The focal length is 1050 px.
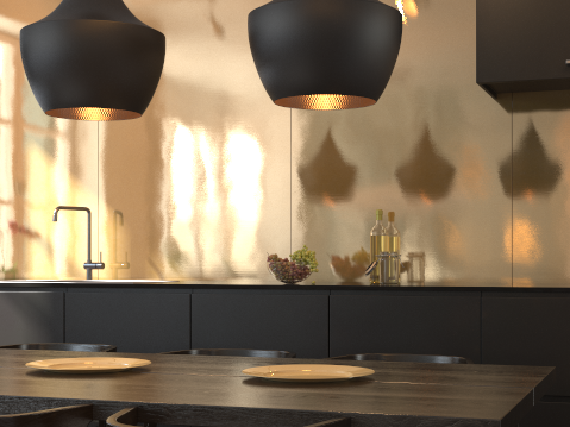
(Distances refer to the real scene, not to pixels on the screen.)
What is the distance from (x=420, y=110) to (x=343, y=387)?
2593 millimetres

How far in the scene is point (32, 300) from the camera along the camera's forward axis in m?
4.83

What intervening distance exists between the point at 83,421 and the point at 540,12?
2796mm

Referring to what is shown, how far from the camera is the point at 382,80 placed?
2735mm

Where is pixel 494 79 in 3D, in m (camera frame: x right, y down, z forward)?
(0.87, -0.56, 4.37)

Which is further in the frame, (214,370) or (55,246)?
(55,246)

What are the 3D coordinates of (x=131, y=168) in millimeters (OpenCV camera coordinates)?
(-793, -232, 5473)

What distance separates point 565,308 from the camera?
13.2 feet

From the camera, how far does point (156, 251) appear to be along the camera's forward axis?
5.41 metres

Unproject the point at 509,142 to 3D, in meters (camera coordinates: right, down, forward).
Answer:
(1.03, -0.33, 4.81)

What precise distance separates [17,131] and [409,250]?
2.26m

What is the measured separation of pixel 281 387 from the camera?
8.48 feet

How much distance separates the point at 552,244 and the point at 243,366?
2137 mm

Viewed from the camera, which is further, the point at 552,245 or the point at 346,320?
the point at 552,245

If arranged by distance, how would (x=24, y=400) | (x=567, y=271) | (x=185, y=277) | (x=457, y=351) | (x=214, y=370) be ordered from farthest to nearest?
1. (x=185, y=277)
2. (x=567, y=271)
3. (x=457, y=351)
4. (x=214, y=370)
5. (x=24, y=400)

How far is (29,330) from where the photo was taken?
4827mm

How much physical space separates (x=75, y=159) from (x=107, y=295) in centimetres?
115

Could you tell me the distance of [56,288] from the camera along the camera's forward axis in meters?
4.81

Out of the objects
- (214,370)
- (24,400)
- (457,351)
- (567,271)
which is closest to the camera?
(24,400)

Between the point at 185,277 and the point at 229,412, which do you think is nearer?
the point at 229,412

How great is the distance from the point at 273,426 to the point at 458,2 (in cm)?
317

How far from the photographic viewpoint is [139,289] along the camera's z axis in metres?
4.67

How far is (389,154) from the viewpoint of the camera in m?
5.00
